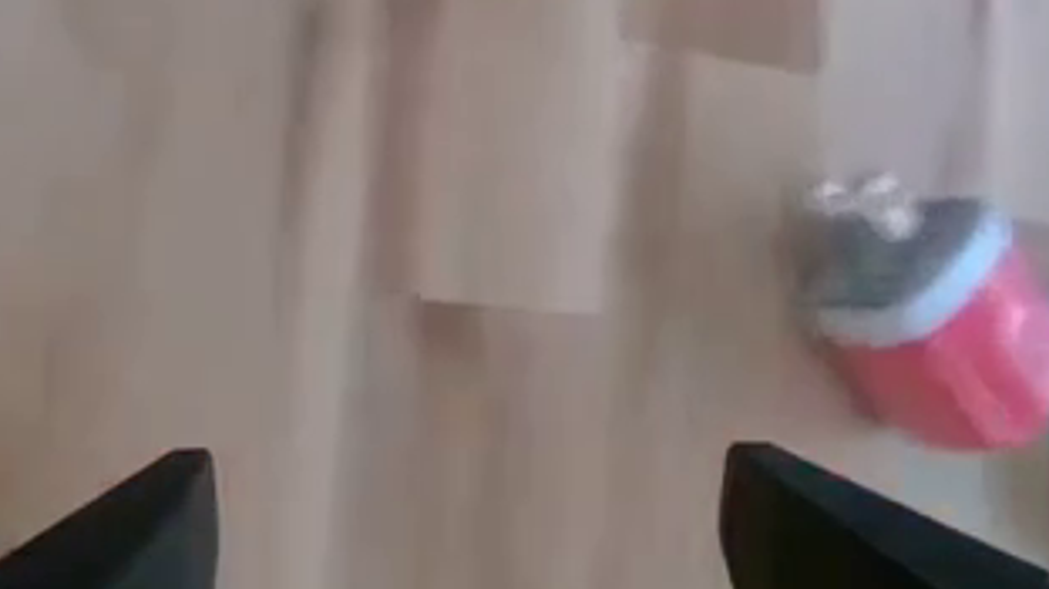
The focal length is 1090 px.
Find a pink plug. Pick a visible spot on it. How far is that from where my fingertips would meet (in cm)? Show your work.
Where the fingertips would meet: at (495, 484), depth ≈ 10.9 cm
Pink plug: at (946, 328), depth ≈ 17.1 cm
Forward = object depth - fingertip depth = 17.1 - 10.9 = 6.2 cm
Right of the fingertips ≈ 7.8 cm
Down from the fingertips ≈ -1.4 cm
Total distance = sqrt(forward^2 + right^2 + down^2) = sqrt(6.2^2 + 7.8^2 + (-1.4)^2) = 10.1 cm
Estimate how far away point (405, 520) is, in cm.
16.5
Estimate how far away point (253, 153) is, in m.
0.160
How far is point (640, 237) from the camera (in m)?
0.184
